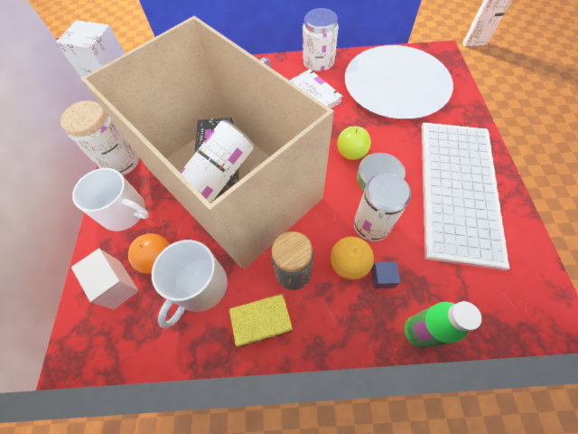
### What's the spatial distance between the plate near (398, 81) and the mug near (187, 278), in mm?
630

### depth from camera for the mug near (187, 278)
Answer in mm.
521

### Identify whichever of the cube near (385, 275) and the plate near (398, 81) lies farther from the camera.
plate

### How far back is the jar near (320, 39) relative to the spot at (441, 316), as seen by the camera, in mm?
301

### distance from camera to the spot at (388, 29), in mm?
1047

